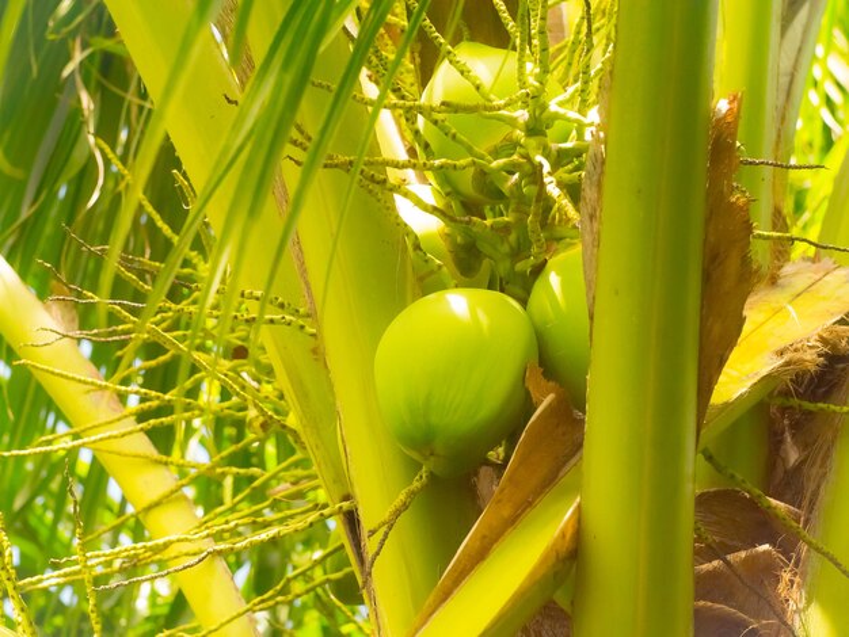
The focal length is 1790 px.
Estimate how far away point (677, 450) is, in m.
1.89
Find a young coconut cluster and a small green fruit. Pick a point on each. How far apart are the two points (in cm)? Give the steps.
Young coconut cluster: pixel (488, 327), depth ≈ 203.1 cm
Small green fruit: pixel (455, 376), depth ≈ 202.1 cm
Offset in the image plane ≈ 6.7 cm
Depth offset = 203.1 − 202.1 = 1.0 cm
Straight-line distance = √(offset in the image plane² + depth offset²) = √(6.7² + 1.0²) = 6.8 cm
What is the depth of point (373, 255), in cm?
225.5
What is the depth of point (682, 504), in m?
1.91
